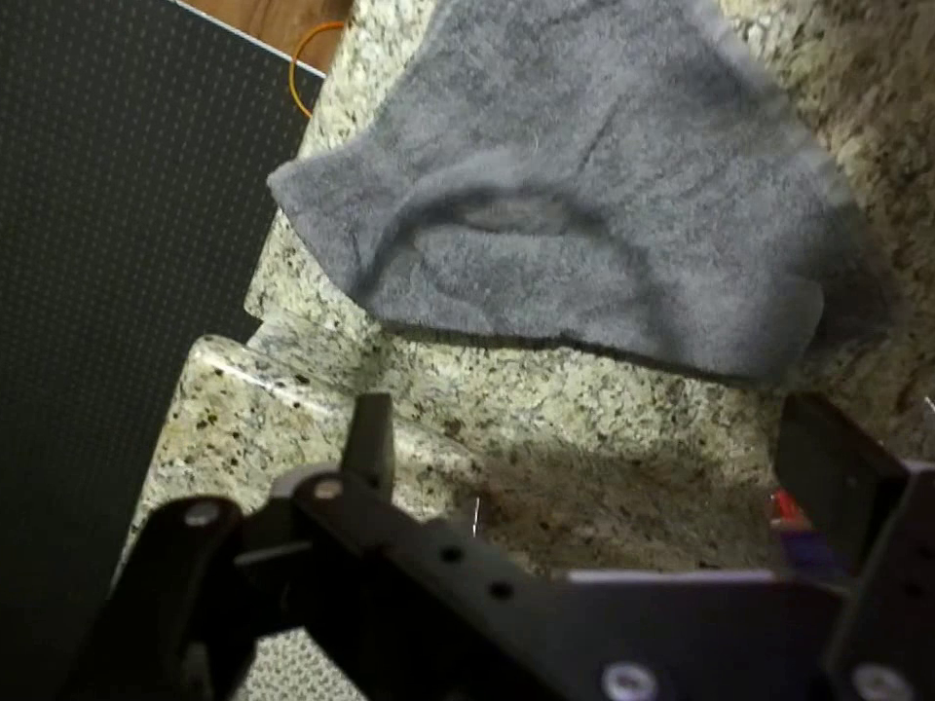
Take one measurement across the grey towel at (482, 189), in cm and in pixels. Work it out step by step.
Actual span ~ 40.3 cm
Endpoints: (272, 189), (847, 189)
Span in pixels = 847 - 272 = 575 px
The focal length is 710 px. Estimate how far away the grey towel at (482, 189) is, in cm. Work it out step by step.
Depth = focal length * actual span / span in pixels = 710 * 40.3 / 575 = 49.8 cm
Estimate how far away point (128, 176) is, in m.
1.456
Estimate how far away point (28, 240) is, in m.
1.541
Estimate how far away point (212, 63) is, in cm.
133.9
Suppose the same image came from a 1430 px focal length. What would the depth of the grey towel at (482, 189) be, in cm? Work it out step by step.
Depth = focal length * actual span / span in pixels = 1430 * 40.3 / 575 = 100.2 cm
